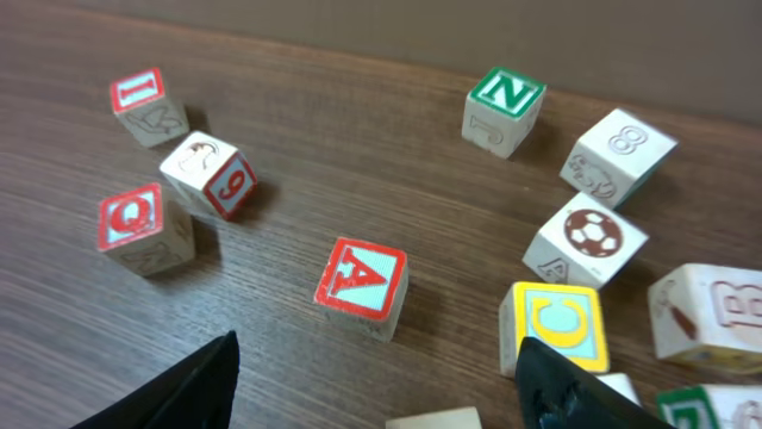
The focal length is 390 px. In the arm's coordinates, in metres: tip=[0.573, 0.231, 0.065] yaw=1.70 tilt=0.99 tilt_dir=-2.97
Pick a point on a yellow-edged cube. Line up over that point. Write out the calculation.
Yellow-edged cube: pixel (549, 311)
Spot straight below the gripper: (388, 394)
Error right in the picture ≈ 0.058 m
Error up in the picture ≈ 0.023 m
Picture right, in the arm's axes = (cos(yaw), sin(yaw)) = (cos(1.70), sin(1.70)) = (-0.129, 0.992)
Picture up, in the arm's axes = (-sin(yaw), cos(yaw)) = (-0.992, -0.129)
Move = error right × picture right + error up × picture up = 0.058 × (-0.129, 0.992) + 0.023 × (-0.992, -0.129) = (-0.030, 0.055) m
Goal = tip + move = (0.573, 0.231) + (-0.030, 0.055) = (0.543, 0.286) m
Distance to move = √((-0.030)² + 0.055²) = 0.063 m
Lined up before moving (within 0.02 m)? 0.063 ≥ 0.02, so no
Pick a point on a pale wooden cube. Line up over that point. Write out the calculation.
Pale wooden cube: pixel (504, 101)
Spot straight below the gripper: (388, 394)
Error right in the picture ≈ 0.059 m
Error up in the picture ≈ 0.127 m
Picture right, in the arm's axes = (cos(yaw), sin(yaw)) = (cos(1.70), sin(1.70)) = (-0.129, 0.992)
Picture up, in the arm's axes = (-sin(yaw), cos(yaw)) = (-0.992, -0.129)
Move = error right × picture right + error up × picture up = 0.059 × (-0.129, 0.992) + 0.127 × (-0.992, -0.129) = (-0.134, 0.042) m
Goal = tip + move = (0.573, 0.231) + (-0.134, 0.042) = (0.439, 0.273) m
Distance to move = √((-0.134)² + 0.042²) = 0.140 m
Lined up before moving (within 0.02 m)? 0.140 ≥ 0.02, so no
